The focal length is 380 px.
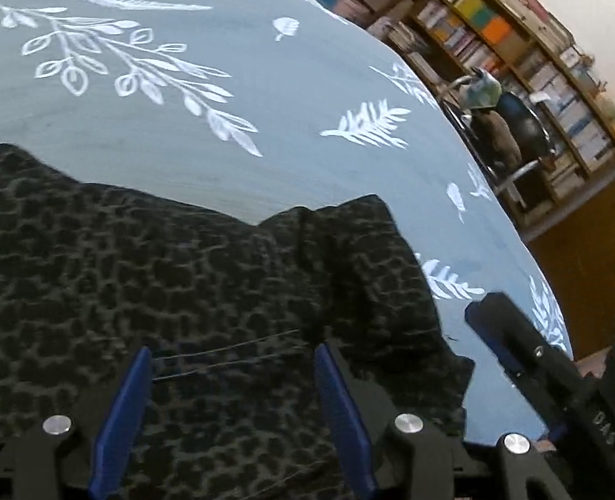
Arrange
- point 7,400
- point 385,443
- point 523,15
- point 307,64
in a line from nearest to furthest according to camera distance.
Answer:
point 385,443 < point 7,400 < point 307,64 < point 523,15

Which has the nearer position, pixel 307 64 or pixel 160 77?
pixel 160 77

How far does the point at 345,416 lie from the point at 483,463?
0.120 ft

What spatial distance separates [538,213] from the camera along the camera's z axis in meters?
1.97

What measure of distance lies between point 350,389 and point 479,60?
102.57 inches

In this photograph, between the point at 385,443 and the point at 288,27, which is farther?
the point at 288,27

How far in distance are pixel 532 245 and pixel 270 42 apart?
2.20 metres

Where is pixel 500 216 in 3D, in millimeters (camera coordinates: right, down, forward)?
(423, -70, 754)

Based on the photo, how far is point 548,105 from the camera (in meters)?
1.73

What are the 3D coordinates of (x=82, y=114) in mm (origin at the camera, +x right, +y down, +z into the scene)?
(-178, -113, 258)

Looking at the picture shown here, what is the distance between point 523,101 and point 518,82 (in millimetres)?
128

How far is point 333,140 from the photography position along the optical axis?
0.47 meters

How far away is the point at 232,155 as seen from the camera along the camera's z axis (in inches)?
13.49

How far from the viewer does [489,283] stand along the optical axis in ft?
1.79

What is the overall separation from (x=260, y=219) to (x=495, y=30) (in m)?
2.50

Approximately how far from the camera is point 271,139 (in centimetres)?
39.5

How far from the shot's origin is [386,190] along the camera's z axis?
1.600 ft

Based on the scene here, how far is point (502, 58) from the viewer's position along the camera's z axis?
194.4 cm

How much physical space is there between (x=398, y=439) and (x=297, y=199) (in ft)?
1.01

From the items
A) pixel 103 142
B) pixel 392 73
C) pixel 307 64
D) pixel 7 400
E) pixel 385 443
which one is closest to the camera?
pixel 385 443

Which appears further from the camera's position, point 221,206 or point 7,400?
point 221,206

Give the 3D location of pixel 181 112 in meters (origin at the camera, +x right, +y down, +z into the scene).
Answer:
(-0.116, -0.132, 0.333)

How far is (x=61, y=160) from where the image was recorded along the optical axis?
0.23 m
